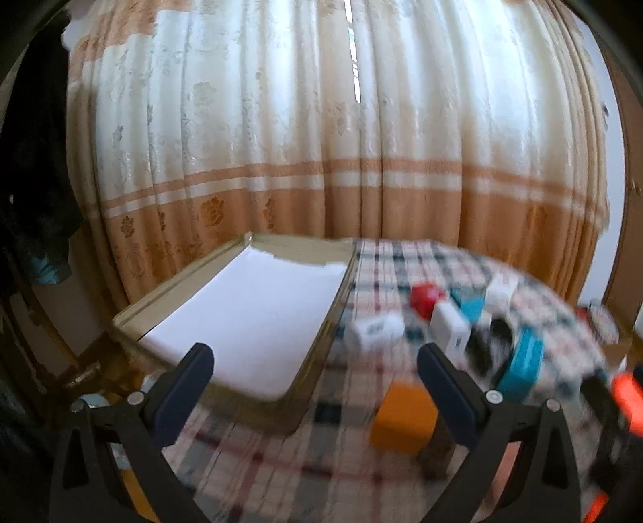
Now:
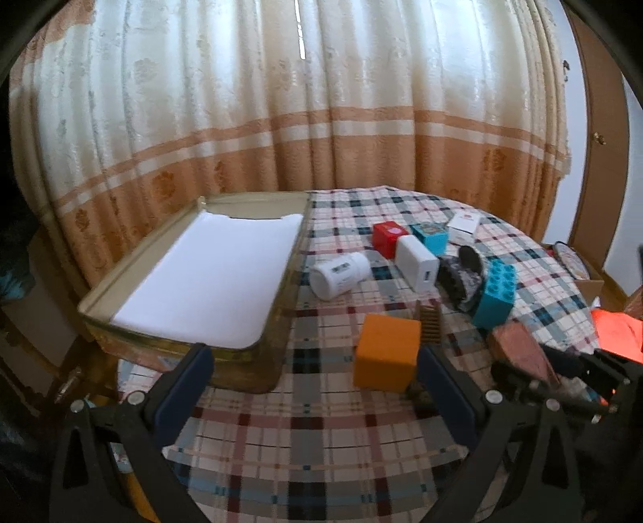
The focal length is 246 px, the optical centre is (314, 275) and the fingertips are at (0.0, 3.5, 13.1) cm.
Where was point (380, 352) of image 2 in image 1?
[398, 421]
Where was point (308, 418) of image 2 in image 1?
[319, 467]
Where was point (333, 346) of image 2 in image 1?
[355, 405]
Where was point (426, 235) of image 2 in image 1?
[463, 301]
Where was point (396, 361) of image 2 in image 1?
[412, 432]
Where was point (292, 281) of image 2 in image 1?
[327, 334]
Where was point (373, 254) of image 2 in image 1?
[409, 313]
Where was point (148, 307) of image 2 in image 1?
[180, 332]
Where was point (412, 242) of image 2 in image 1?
[448, 308]
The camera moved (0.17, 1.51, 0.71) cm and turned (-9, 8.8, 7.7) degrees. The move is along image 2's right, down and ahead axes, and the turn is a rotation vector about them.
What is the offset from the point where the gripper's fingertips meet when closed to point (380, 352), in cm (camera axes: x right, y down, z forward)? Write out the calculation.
In image 1: (398, 421)
Lens distortion: too large to triangulate
Depth by eye ~ 14.0 cm
Right of the camera ~ 4.0 cm
Down from the camera ~ 4.7 cm
From the fingertips = (right, down, depth) - fingertips = (4.0, 4.7, 14.0) - (0.0, 3.5, 13.1) = (4.0, 1.2, 0.9) cm
Would closing now pinch that exact spot? maybe
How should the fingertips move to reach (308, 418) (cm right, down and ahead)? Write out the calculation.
In image 1: (319, 467)
Lens distortion: too large to triangulate
Depth by eye ~ 14.1 cm
Right of the camera ~ -0.4 cm
Down from the camera ~ 9.3 cm
From the fingertips = (right, down, depth) - fingertips = (-0.4, 9.3, 14.1) - (0.0, 3.5, 13.1) = (-0.4, 5.8, 1.0) cm
Would closing now pinch that exact spot? no
